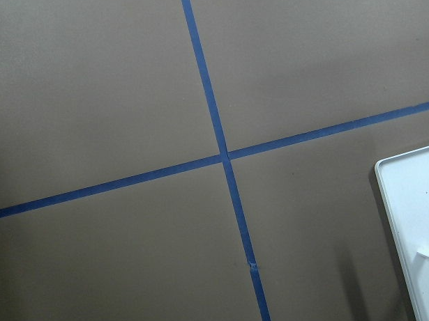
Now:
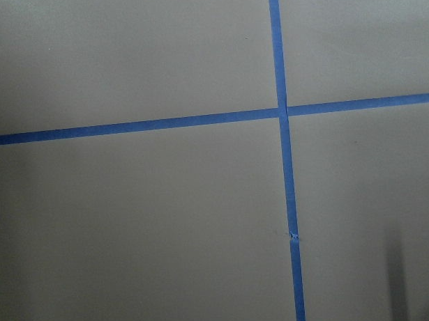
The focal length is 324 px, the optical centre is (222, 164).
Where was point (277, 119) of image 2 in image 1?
[221, 164]
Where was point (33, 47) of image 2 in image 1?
[4, 134]
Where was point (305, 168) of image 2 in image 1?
[252, 203]
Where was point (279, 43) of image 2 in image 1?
[212, 99]
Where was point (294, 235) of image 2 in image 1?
[253, 264]
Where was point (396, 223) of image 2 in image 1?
[343, 240]
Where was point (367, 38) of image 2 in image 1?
[288, 83]
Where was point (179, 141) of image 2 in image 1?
[138, 196]
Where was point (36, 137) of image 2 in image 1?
[15, 210]
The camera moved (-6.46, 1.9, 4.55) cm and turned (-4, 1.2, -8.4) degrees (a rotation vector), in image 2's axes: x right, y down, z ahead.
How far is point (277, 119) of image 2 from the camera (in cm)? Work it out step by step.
Match in image 1: (221, 164)
Lens distortion: small
With the camera's turn undone = (221, 164) rotated by (4, -1.2, 8.4) degrees = (216, 141)
Disparity in x = 216 - 277 = -61 px
Pixels from centre = 216 - 222 = -6 px
Depth = (focal length · move right - pixels from centre · move ahead) / disparity = (324 · (-6.46) - (-6) · 4.55) / (-61) = (-2093.04 - (-27.3)) / (-61) = -2065.74 / (-61) = 33.9 cm
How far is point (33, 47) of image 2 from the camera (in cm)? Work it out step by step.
Match in image 1: (4, 134)
Lens distortion: small
With the camera's turn undone = (4, 134) rotated by (4, -1.2, 8.4) degrees = (0, 77)
Disparity in x = 0 - 33 = -33 px
Pixels from centre = 0 - 222 = -222 px
Depth = (focal length · move right - pixels from centre · move ahead) / disparity = (324 · (-6.46) - (-222) · 4.55) / (-33) = (-2093.04 - (-1010.1)) / (-33) = -1082.94 / (-33) = 32.8 cm
